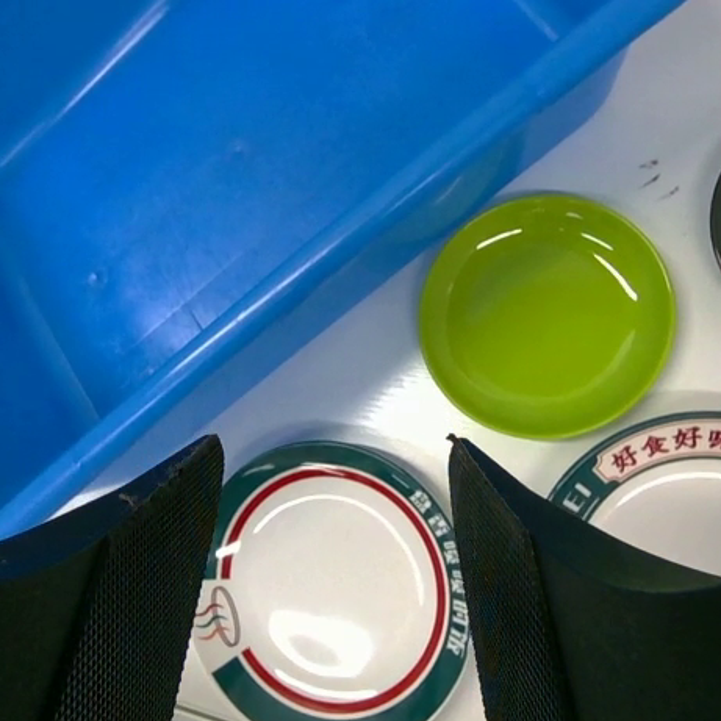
Question: If this photo were rotated 90 degrees clockwise, would the green plate @ column 548, row 304 end up nearer the bottom or top?
Answer: Bottom

Question: A puck slides from the blue plastic bin @ column 113, row 202 horizontally toward the left border of the image. Will it go over the image's central vertical line?
Answer: No

